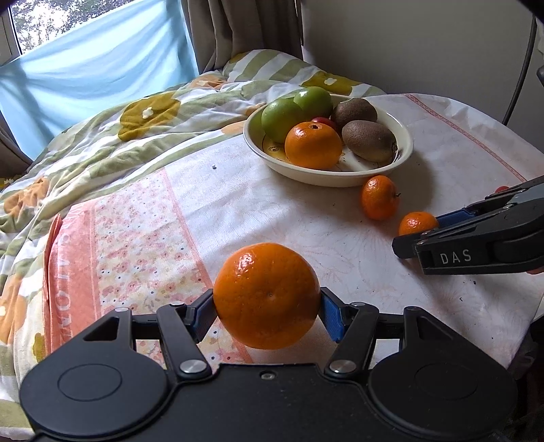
With axes x right, y down, z forward, give the vector in centimeters that goes from the camera to the green apple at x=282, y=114. -> 1.6, -13.9, 26.6
